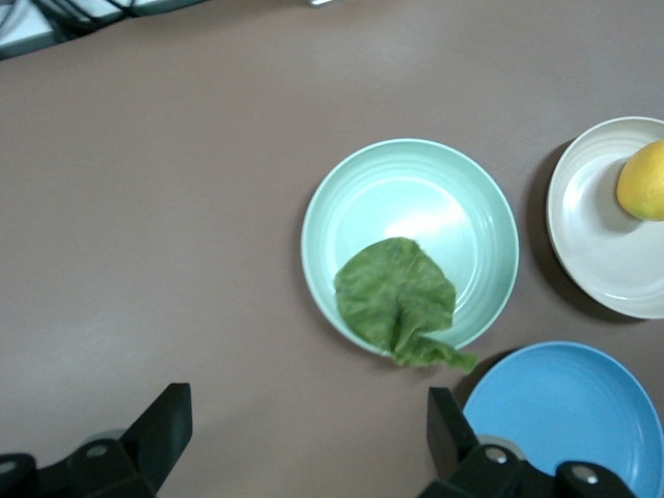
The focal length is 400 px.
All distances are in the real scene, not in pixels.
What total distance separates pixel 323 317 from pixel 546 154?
0.285 metres

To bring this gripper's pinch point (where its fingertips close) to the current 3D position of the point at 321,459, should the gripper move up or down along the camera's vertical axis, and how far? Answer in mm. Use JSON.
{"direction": "down", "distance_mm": 123}

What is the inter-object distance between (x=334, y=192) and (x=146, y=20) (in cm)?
25.1

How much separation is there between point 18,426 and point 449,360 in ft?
1.216

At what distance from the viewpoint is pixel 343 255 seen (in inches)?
14.79

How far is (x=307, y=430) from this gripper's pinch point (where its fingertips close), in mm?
221

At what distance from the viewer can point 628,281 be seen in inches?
15.85

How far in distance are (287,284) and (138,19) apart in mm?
296

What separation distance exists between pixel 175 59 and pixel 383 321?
1.044 feet

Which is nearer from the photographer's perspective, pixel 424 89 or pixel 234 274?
pixel 234 274

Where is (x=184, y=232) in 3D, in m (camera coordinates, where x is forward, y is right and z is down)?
(0.370, -0.139, -0.019)

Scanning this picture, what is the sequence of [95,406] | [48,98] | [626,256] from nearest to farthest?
1. [95,406]
2. [48,98]
3. [626,256]

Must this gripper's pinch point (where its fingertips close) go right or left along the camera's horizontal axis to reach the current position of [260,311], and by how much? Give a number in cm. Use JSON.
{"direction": "left", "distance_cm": 5.8}

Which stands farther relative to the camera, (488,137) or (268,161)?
(488,137)

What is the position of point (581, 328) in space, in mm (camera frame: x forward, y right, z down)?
(397, 245, 75)

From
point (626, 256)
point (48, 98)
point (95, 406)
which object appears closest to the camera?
point (95, 406)

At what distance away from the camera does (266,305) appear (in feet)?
1.215

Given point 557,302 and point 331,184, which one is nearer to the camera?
point 331,184

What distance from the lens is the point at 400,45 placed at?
41.0cm

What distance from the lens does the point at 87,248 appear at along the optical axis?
360 millimetres

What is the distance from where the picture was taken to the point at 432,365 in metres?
0.379

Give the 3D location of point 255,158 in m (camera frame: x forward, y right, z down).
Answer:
(0.384, -0.076, -0.091)

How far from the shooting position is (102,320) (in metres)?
0.355

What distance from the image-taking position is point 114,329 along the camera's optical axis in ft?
1.166

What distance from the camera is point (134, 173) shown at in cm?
37.1

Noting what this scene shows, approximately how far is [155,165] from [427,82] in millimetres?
281

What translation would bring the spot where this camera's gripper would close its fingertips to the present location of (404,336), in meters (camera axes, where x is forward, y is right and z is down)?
(0.182, 0.070, 0.009)
